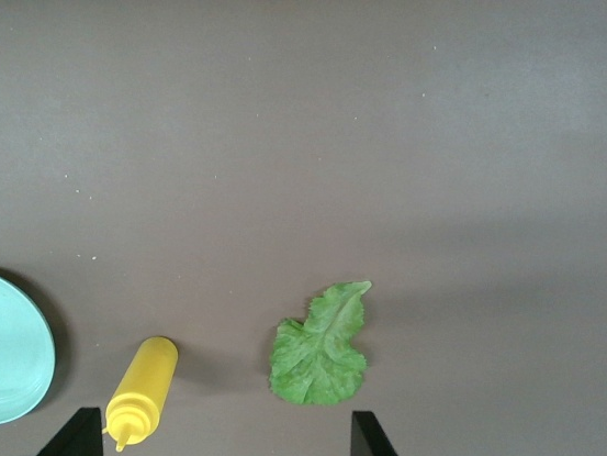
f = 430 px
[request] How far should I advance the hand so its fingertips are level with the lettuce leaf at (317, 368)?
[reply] 32.6 cm forward.
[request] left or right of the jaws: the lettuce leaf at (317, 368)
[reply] I'm going with right.
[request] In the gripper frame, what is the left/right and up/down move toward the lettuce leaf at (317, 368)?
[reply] Aligning the claw with the lettuce leaf at (317, 368) in the tool frame takes 8.4 cm to the right and 10.0 cm down.
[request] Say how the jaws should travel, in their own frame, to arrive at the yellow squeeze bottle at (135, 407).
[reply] Go 9.1 cm to the left, 8.2 cm down and 18.6 cm forward.
